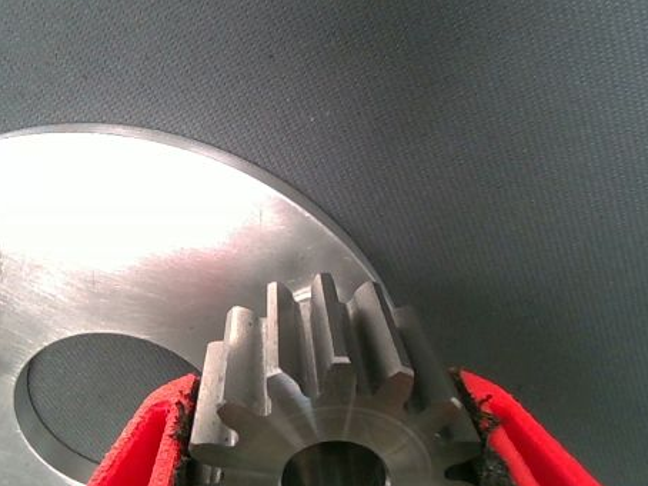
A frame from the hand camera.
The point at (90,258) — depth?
10.7cm.

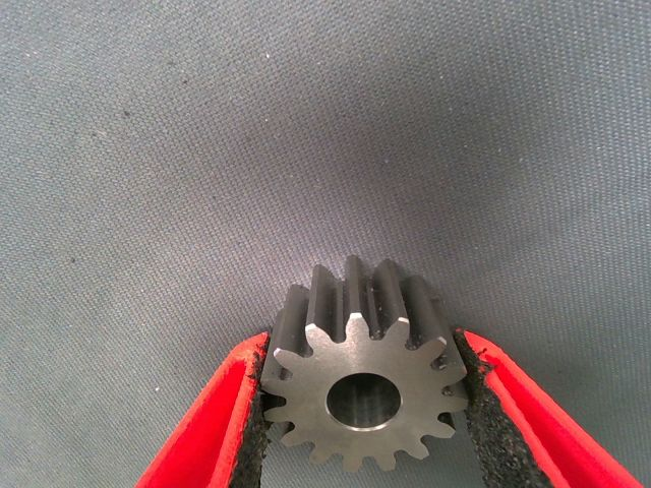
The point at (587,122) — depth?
7.8cm.

